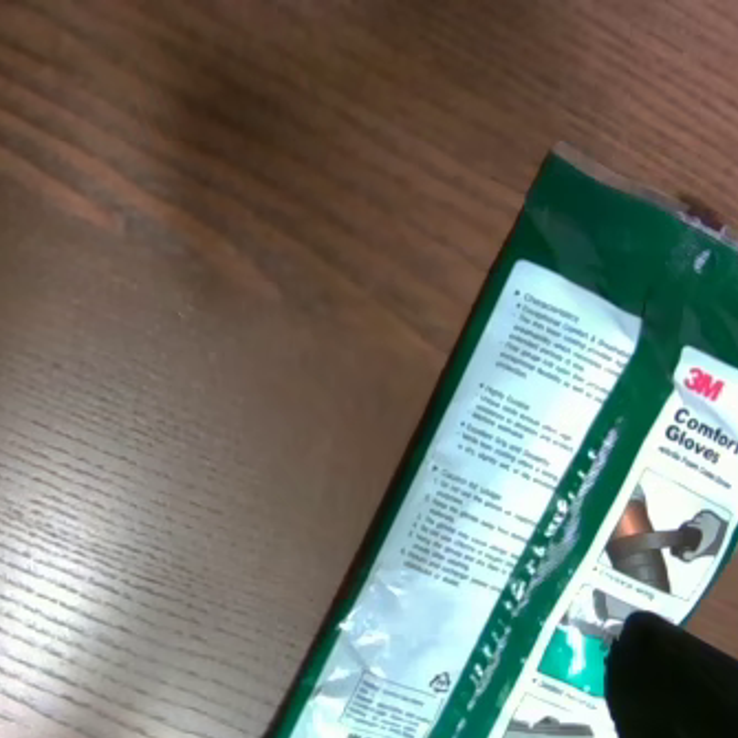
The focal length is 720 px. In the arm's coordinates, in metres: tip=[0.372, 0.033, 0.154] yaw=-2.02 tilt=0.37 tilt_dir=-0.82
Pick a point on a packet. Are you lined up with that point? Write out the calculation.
Packet: pixel (646, 355)
Where the gripper would land: (217, 442)
Error right in the picture: about 0.152 m
Error up in the picture: about 0.032 m
Picture right, in the arm's axes = (cos(yaw), sin(yaw)) = (cos(-2.02), sin(-2.02)) = (-0.434, -0.901)
Picture up, in the arm's axes = (-sin(yaw), cos(yaw)) = (0.901, -0.434)
Move = error right * picture right + error up * picture up = 0.152 * (-0.434, -0.901) + 0.032 * (0.901, -0.434) = (-0.037, -0.151) m
Goal = tip + move = (0.372, 0.033) + (-0.037, -0.151) = (0.335, -0.118) m
Length of the move = sqrt((-0.037)^2 + (-0.151)^2) = 0.155 m
Lined up (within 0.02 m)? 0.155 >= 0.02, so no
